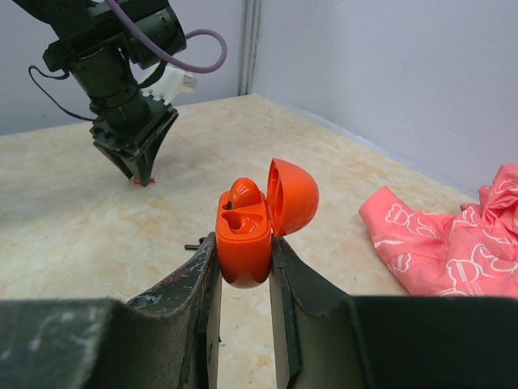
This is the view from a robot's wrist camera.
The width across the earbud located at (x=245, y=194) works out to 1.3cm.
Measured in 3D, the distance from the earbud located at (x=245, y=194) to the orange charging case located at (x=248, y=214) is 1.2cm.
From the lens, the orange charging case located at (x=248, y=214) is about 12.5cm away.
